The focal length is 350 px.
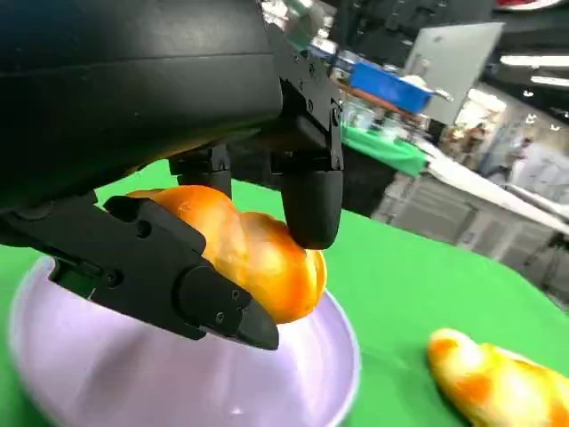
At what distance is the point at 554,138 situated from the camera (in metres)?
4.432

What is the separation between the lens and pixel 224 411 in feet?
0.596

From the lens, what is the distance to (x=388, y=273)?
0.417m

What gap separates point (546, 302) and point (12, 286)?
659 mm

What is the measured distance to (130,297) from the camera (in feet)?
0.297

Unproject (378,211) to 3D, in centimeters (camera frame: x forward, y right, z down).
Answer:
(107.5, 27.2, -1.1)

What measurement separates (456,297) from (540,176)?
5.182 m

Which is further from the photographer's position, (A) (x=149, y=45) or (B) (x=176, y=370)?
(B) (x=176, y=370)

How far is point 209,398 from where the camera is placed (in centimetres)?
18.5

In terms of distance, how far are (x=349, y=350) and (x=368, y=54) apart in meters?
2.510

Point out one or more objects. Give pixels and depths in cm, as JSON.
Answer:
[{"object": "plate", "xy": [178, 383], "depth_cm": 18.6}, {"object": "roll", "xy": [484, 383], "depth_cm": 23.5}]

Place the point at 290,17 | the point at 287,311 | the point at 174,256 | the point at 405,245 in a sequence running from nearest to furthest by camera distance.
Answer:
the point at 174,256, the point at 287,311, the point at 405,245, the point at 290,17

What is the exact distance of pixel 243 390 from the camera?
0.197 metres

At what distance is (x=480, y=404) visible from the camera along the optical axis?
231mm

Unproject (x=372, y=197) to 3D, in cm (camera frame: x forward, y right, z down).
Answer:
(105.2, 24.8, -5.1)

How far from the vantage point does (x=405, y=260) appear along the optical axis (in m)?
0.476

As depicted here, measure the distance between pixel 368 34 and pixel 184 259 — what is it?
103.41 inches

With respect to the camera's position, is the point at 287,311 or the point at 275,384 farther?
the point at 275,384
